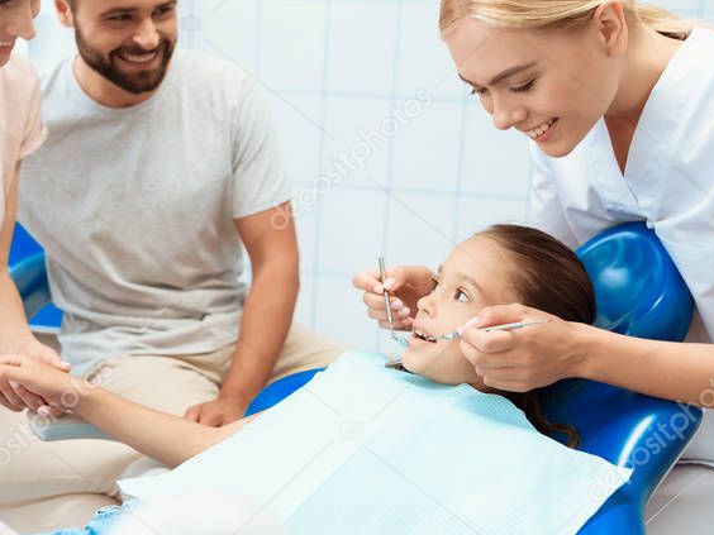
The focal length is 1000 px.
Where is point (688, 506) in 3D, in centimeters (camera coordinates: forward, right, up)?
(118, 37, -27)

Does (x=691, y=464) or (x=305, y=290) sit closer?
(x=691, y=464)

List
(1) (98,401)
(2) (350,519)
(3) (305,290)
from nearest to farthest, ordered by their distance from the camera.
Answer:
(2) (350,519), (1) (98,401), (3) (305,290)

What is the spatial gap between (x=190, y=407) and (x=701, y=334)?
0.72 meters

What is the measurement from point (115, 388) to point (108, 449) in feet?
0.52

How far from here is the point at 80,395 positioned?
126cm

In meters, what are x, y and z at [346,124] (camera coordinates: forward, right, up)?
(2.82, -0.03, 0.41)

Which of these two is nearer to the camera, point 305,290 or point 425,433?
point 425,433

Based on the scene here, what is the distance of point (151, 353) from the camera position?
1.62 metres

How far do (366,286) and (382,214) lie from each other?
155cm

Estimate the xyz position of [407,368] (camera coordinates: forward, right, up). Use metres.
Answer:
(1.23, 0.06, -0.12)

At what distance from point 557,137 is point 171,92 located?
75cm

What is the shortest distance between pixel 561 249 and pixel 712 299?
18cm

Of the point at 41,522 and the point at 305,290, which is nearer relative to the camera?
the point at 41,522

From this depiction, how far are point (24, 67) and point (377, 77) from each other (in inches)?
56.2

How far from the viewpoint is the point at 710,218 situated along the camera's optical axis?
116 centimetres

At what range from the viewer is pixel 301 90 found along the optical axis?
2809 millimetres

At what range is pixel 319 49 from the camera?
2.77 metres

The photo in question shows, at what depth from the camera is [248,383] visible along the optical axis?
1587mm

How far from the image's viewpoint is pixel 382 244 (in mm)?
2916

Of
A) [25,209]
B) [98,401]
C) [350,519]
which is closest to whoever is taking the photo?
[350,519]

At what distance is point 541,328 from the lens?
1050 mm

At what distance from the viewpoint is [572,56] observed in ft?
3.67
